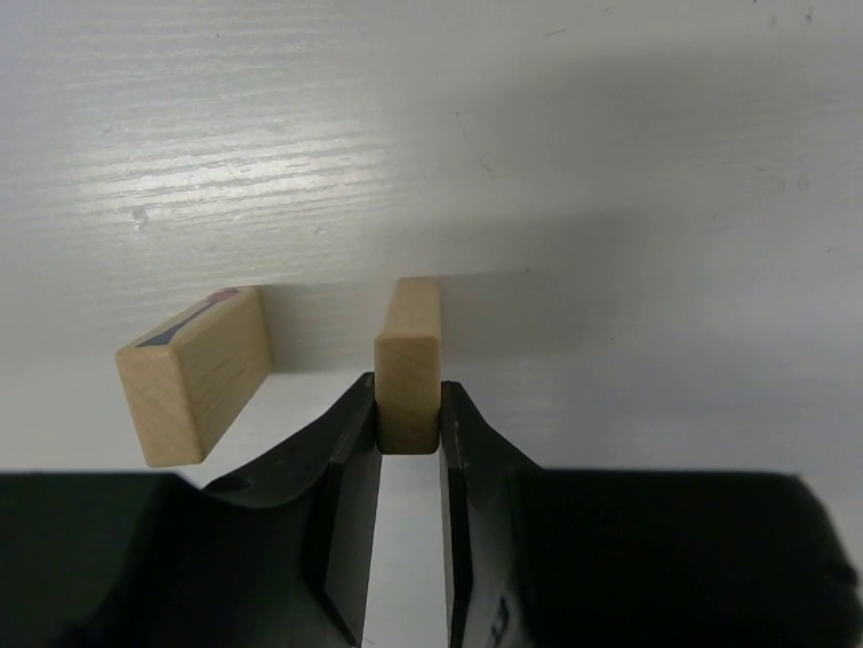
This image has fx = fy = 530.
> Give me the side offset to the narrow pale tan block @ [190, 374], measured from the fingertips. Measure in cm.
left by 4.9 cm
